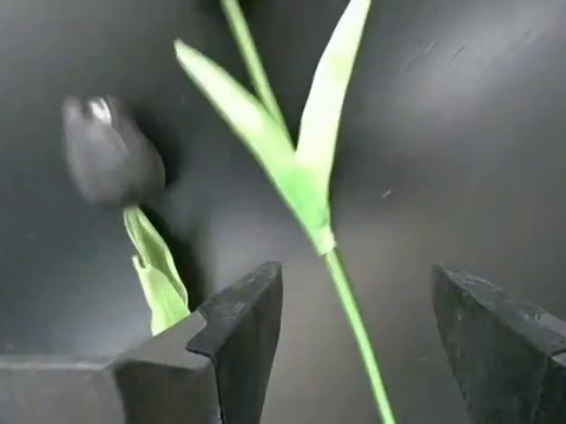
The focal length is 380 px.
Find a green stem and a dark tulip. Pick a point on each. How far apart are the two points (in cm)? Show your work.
Green stem: at (349, 304), depth ≈ 19.9 cm
Dark tulip: at (116, 165), depth ≈ 16.0 cm
Offset across the image ≈ 12.1 cm
Depth offset = 19.9 - 16.0 = 3.9 cm
Distance = √(offset across the image² + depth offset²) = √(12.1² + 3.9²) = 12.7 cm
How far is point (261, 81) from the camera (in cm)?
17.3
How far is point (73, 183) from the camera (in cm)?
18.6
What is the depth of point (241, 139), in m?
0.18
